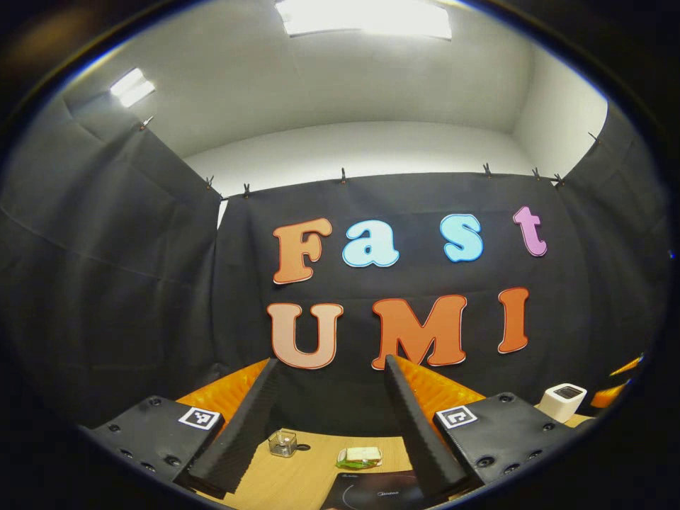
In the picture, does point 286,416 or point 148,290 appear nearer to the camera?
point 148,290

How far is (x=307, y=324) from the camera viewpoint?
0.738m

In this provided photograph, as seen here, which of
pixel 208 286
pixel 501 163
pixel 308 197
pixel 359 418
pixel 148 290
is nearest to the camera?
pixel 148 290

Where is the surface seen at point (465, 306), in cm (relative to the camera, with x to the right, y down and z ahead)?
(42.3, 19.4, 65.2)

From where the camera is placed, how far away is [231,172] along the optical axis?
1.870 meters

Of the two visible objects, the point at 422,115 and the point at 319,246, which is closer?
the point at 319,246

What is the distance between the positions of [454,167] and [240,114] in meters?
2.123

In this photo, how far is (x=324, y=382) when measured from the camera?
656 millimetres

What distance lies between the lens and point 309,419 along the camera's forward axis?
0.610m

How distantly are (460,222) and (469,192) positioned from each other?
0.713 ft

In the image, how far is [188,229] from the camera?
0.737 m

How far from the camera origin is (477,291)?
0.665 m

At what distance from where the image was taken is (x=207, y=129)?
1772mm

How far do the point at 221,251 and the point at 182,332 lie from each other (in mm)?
443

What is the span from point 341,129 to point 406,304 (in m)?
2.032

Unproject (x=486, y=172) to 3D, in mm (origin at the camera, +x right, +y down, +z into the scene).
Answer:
(762, -478, 893)

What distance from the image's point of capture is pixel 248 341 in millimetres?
744

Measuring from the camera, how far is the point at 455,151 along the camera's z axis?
5.461 feet

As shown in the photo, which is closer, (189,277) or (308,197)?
(189,277)

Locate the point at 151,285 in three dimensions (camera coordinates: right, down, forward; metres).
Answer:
(-0.579, 0.108, 0.505)

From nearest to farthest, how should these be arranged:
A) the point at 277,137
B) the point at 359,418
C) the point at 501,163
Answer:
the point at 359,418
the point at 501,163
the point at 277,137

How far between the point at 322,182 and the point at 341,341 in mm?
789

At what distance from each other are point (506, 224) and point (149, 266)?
1.326 meters
